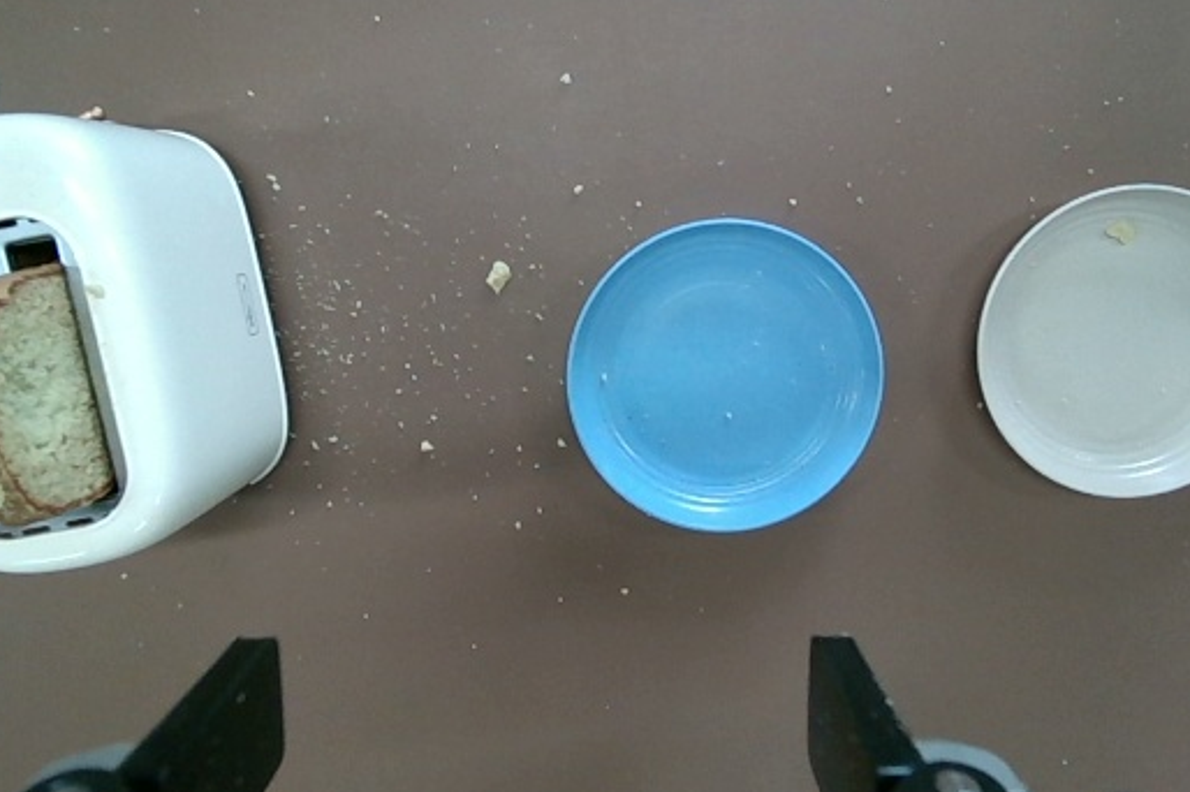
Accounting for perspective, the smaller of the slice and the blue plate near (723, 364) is the slice.
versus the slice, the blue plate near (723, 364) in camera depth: farther
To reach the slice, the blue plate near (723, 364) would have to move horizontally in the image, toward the left.
